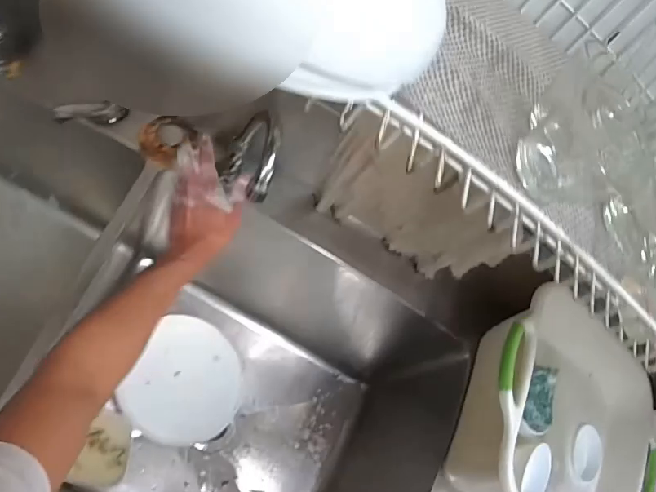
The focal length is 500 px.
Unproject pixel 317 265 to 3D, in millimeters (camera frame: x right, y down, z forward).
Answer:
(-24, 44, 1154)

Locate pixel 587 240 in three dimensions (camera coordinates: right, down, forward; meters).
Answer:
(0.234, -0.012, 0.401)

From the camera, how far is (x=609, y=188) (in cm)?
43.3

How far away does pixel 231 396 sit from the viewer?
0.993 metres

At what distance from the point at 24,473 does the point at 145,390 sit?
710 millimetres

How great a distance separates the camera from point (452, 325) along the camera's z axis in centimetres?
87.0

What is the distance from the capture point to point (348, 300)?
3.855 ft

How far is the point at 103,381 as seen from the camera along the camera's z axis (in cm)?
38.6

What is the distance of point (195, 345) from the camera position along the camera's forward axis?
3.150 ft

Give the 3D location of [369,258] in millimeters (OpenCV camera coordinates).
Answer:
(73, 20, 868)

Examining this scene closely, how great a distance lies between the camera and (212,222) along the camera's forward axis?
1.967ft

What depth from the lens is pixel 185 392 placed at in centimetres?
94.2

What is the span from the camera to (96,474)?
810 mm
